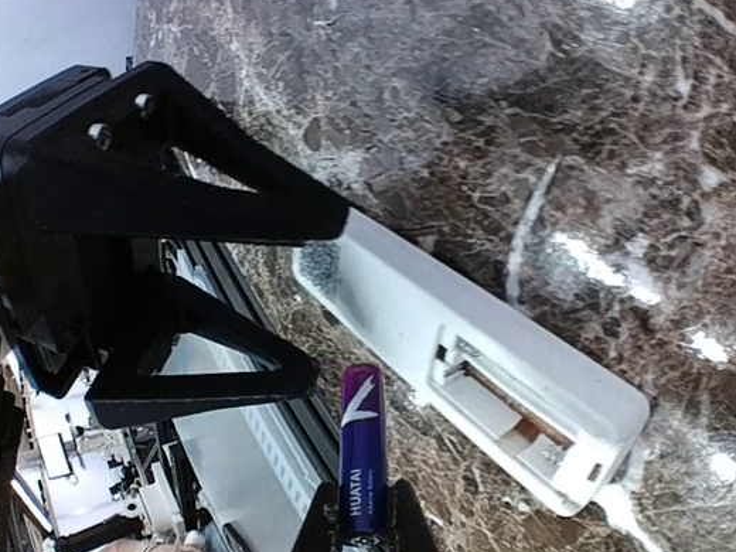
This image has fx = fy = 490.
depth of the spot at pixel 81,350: 15.1 cm
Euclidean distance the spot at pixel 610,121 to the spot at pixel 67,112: 13.1 cm
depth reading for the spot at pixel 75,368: 14.9 cm
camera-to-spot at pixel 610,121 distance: 10.3 cm
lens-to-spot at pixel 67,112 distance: 9.6 cm
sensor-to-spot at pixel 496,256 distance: 14.3 cm
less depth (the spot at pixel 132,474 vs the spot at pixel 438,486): the spot at pixel 438,486
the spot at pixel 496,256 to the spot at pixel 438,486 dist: 10.4 cm
